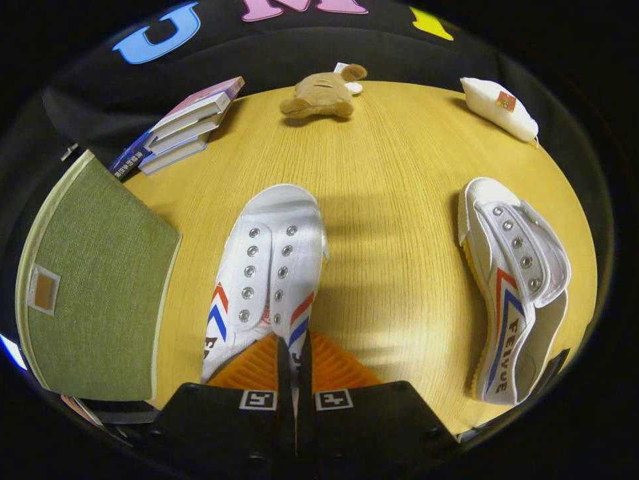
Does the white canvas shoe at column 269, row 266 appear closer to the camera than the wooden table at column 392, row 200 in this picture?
Yes
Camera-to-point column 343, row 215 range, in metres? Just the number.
0.216
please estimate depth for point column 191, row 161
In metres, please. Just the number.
0.336
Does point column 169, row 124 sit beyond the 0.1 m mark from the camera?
Yes
